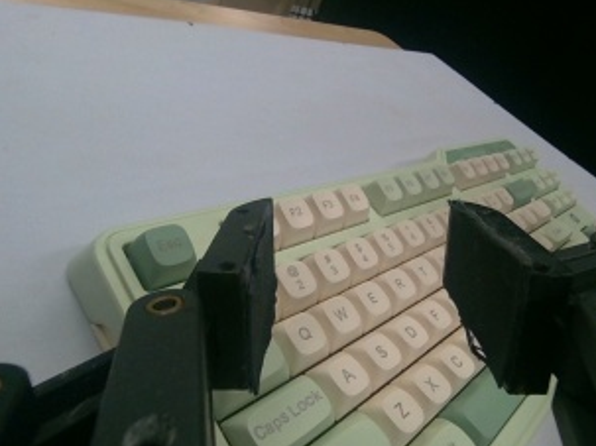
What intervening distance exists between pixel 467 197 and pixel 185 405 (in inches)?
9.88

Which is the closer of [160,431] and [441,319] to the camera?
[160,431]

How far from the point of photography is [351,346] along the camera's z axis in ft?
0.494

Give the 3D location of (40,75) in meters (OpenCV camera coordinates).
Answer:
(-0.143, -0.082, 0.244)

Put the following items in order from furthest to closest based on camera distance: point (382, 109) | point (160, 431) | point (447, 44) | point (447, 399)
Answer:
point (447, 44) → point (382, 109) → point (447, 399) → point (160, 431)

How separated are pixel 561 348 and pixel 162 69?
0.295 meters

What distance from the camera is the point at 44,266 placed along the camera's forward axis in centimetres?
16.2

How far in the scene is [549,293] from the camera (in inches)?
2.82

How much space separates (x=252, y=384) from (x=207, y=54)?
1.034 ft

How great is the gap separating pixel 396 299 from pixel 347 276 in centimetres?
2.5

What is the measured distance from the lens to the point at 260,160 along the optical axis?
0.869 ft

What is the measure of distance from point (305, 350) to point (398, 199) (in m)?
0.108

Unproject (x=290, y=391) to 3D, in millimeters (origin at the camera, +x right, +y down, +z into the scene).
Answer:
(-2, 51, 128)

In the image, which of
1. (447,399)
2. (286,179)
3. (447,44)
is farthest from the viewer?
(447,44)

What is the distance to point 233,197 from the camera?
9.04 inches

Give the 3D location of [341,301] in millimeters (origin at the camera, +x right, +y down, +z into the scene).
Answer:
(16, 30, 160)

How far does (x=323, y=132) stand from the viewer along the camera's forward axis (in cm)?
32.2

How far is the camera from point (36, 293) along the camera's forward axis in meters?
0.154

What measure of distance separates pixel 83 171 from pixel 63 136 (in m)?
0.027

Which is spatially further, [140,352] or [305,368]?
[305,368]

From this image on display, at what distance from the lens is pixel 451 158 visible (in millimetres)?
300

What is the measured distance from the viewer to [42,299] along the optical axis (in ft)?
0.502

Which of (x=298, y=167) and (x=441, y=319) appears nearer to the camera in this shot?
(x=441, y=319)
